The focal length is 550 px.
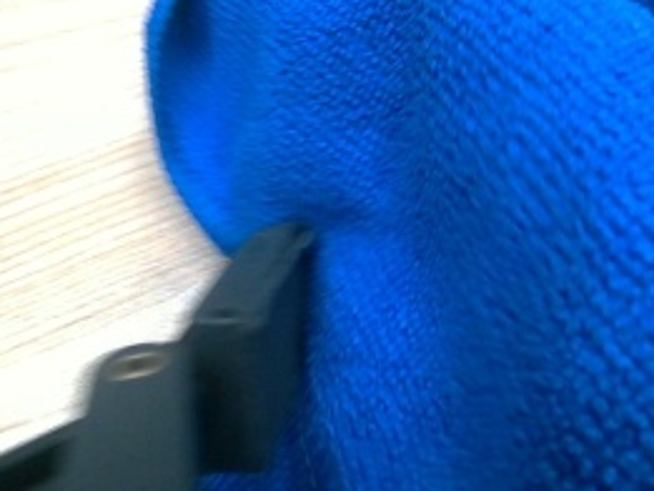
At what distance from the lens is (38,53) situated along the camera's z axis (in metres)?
0.151

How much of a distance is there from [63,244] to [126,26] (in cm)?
6.3

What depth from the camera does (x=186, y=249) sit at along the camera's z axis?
0.124 metres

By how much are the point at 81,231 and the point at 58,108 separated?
36mm

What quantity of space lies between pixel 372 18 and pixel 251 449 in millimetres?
63

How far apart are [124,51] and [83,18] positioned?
0.058 ft

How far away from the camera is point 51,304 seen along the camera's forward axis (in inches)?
4.86

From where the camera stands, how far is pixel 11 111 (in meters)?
0.145

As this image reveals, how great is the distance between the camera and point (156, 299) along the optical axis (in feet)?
0.396

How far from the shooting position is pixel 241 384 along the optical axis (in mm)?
69

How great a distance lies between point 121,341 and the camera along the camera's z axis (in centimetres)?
11.8

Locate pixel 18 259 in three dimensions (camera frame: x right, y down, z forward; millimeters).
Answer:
(-67, 3, 128)

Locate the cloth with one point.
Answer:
(514, 241)

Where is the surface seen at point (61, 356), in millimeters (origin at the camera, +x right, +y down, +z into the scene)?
(-54, 23, 119)

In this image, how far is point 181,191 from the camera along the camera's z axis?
4.40 inches
